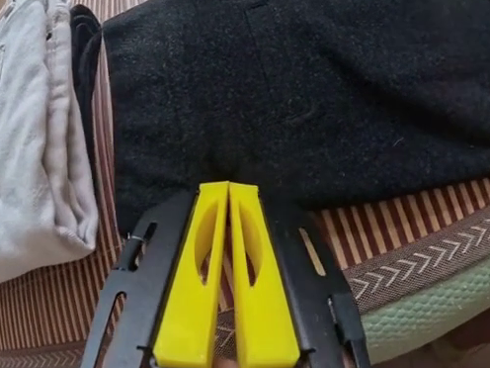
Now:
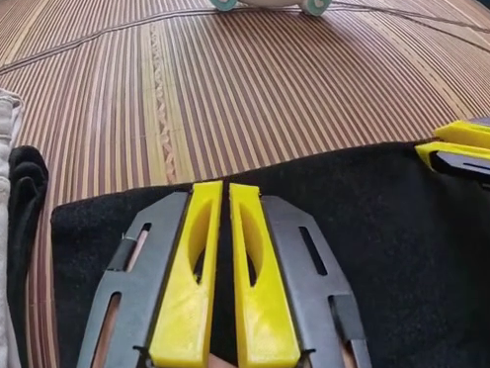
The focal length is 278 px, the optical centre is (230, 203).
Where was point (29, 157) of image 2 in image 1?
[83, 12]
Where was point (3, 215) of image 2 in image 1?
[67, 28]
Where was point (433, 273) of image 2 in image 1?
[451, 17]
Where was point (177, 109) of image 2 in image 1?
out of view
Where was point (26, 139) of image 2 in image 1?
hidden
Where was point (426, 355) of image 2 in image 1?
[461, 82]
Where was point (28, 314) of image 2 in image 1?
[94, 119]
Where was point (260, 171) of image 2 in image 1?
out of view
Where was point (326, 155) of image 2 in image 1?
out of view
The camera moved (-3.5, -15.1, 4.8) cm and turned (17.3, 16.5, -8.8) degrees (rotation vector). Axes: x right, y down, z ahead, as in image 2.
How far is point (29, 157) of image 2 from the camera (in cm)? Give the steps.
Match in image 1: (83, 12)
Lens distortion: too large to triangulate
Depth ≈ 24.8 cm
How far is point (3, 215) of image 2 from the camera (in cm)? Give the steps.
Match in image 1: (67, 28)
Lens distortion: too large to triangulate
Depth ≈ 17.1 cm
